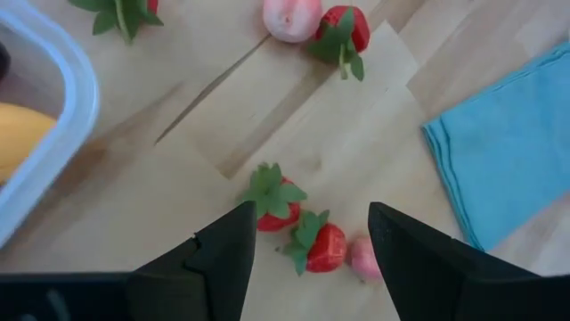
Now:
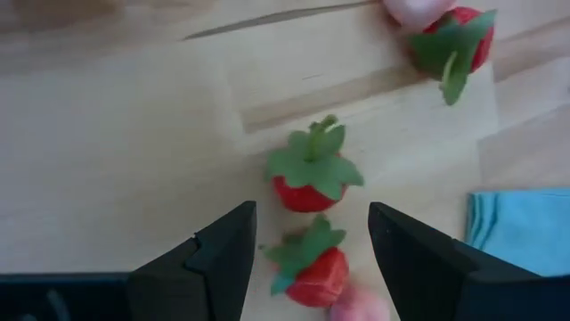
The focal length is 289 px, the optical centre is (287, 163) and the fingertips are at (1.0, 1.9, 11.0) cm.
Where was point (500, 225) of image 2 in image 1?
[455, 139]
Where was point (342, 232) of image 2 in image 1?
[326, 211]
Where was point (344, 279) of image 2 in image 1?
[342, 242]
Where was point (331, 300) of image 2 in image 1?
[340, 260]
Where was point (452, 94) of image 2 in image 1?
[358, 71]
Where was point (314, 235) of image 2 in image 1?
[304, 225]
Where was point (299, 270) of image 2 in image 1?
[308, 252]
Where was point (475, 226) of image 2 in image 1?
[436, 149]
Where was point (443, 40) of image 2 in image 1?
[329, 41]
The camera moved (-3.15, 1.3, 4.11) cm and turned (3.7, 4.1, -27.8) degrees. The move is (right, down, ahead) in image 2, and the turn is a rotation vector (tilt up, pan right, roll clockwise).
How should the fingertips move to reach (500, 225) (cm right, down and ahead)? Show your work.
In image 1: (455, 139)
Lens distortion: small
Without the rotation = (455, 139) rotated by (-3.7, -4.1, 27.8) degrees = (418, 231)
Parallax in x = 418 - 500 = -82 px
Pixels from centre = 418 - 287 = 131 px
Depth = (focal length · move right - pixels from centre · move ahead) / parallax = (289 · (-3.15) - 131 · 4.11) / (-82) = (-910.35 - 538.41) / (-82) = -1448.76 / (-82) = 17.7 cm
Right of the camera ≈ 13.2 cm
Down from the camera ≈ 3.8 cm
Offset = (right, down, depth) - fingertips = (13.2, 3.8, 17.7) - (1.0, 1.9, 11.0) = (12.2, 1.9, 6.7) cm
Between the fingers? no
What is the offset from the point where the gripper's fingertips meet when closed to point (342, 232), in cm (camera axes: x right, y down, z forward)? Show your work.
In image 1: (326, 211)
Lens distortion: small
Without the rotation = (326, 211) rotated by (-3.7, -4.1, 27.8) degrees = (275, 237)
Parallax in x = 275 - 342 = -67 px
Pixels from centre = 275 - 287 = -12 px
Depth = (focal length · move right - pixels from centre · move ahead) / parallax = (289 · (-3.15) - (-12) · 4.11) / (-67) = (-910.35 - (-49.32)) / (-67) = -861.03 / (-67) = 12.9 cm
Right of the camera = (x - centre x) · depth / focal length = (342 - 287) · 12.9 / 289 = 2.5 cm
Down from the camera = (y - centre y) · depth / focal length = (232 - 163) · 12.9 / 289 = 3.1 cm
Offset = (right, down, depth) - fingertips = (2.5, 3.1, 12.9) - (1.0, 1.9, 11.0) = (1.5, 1.2, 1.9) cm
Between the fingers? maybe
